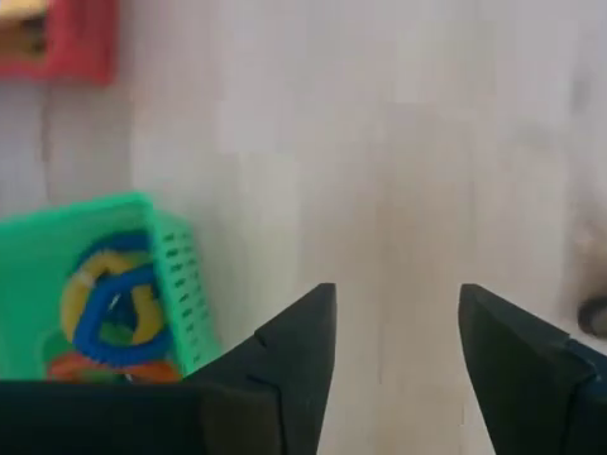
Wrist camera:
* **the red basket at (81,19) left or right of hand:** left
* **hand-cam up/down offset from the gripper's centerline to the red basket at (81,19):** up by 83mm
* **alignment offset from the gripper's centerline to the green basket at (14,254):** left by 196mm / down by 31mm
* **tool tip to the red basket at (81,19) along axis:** 107mm
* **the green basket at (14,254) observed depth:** 218mm
